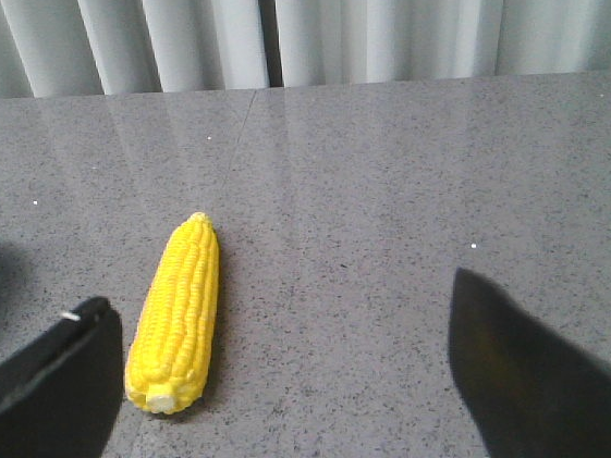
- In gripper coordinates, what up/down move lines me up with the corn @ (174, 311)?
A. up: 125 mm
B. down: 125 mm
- B
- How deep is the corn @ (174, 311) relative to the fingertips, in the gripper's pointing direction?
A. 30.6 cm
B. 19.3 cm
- B
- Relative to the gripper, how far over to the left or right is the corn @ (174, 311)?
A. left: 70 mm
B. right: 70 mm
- A
